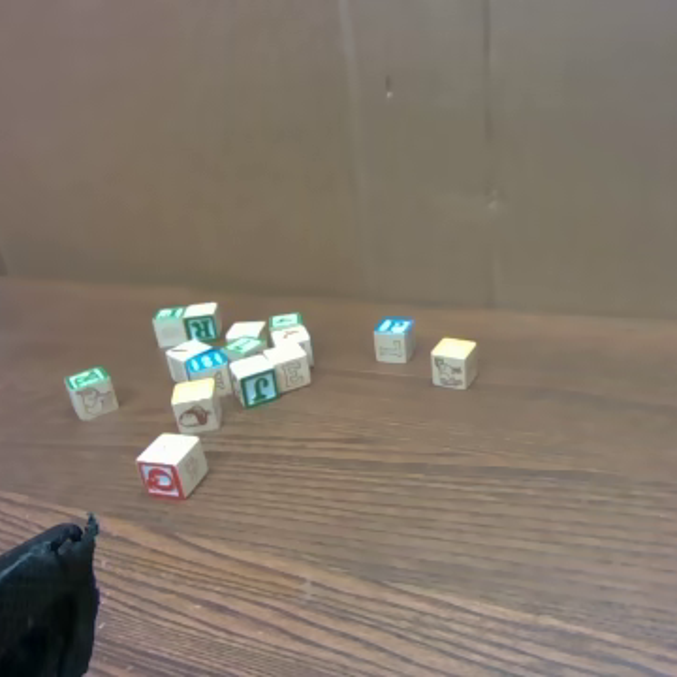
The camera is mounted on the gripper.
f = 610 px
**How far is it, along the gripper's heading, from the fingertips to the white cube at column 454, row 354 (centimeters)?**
The white cube at column 454, row 354 is 37.0 centimeters ahead.

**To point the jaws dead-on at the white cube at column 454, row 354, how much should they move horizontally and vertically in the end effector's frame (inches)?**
In the gripper's own frame, pointing the fingers straight at the white cube at column 454, row 354 calls for a shift of 1.2 inches to the right and 5.8 inches down.

